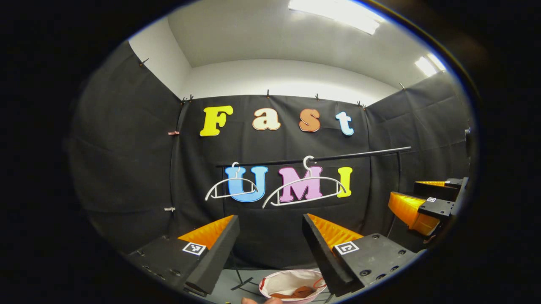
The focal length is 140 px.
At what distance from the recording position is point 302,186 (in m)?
0.99

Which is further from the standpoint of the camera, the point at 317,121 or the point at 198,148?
the point at 317,121

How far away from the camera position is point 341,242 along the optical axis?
7.8 cm

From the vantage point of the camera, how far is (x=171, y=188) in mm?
855

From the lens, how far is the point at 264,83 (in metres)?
1.55

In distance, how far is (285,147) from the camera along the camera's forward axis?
1.09 meters

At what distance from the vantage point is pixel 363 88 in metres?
1.56

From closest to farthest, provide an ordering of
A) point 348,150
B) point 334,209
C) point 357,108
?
point 334,209 → point 348,150 → point 357,108

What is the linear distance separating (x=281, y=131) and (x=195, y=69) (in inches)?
78.06

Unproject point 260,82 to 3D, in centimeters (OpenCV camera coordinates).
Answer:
(-12.6, -108.2, 155.4)

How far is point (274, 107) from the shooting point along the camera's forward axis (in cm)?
117.0

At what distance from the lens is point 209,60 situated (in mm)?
1536

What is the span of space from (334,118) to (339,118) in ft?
0.22

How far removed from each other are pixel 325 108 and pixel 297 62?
51.38 inches

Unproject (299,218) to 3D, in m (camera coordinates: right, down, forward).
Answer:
(0.224, 0.571, 0.937)

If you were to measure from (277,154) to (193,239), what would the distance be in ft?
3.29

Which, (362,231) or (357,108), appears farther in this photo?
(357,108)

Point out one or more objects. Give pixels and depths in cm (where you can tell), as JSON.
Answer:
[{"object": "laundry hamper", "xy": [287, 278]}, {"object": "black rail", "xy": [338, 157], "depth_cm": 46.3}]
